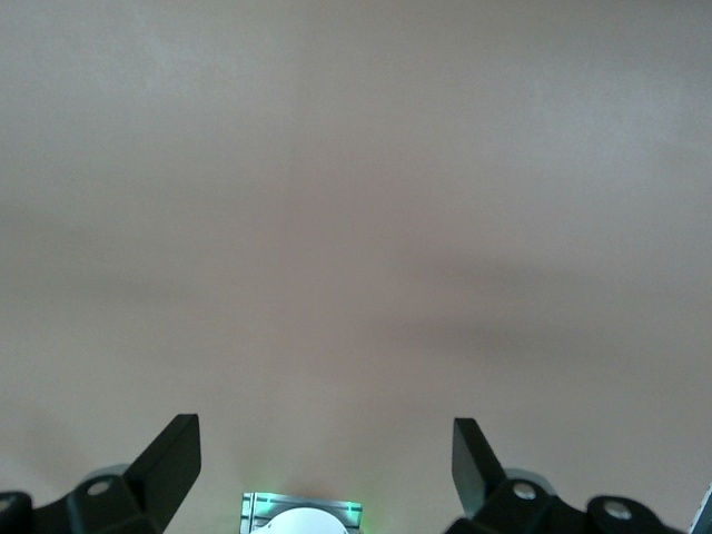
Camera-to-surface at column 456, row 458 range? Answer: 5.4 inches
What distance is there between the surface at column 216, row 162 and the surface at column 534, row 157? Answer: 16.3 inches
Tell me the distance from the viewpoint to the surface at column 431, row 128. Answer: 21.6 inches
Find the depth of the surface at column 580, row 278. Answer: 24.0 inches
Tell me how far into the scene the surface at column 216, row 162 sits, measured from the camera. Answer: 21.8 inches
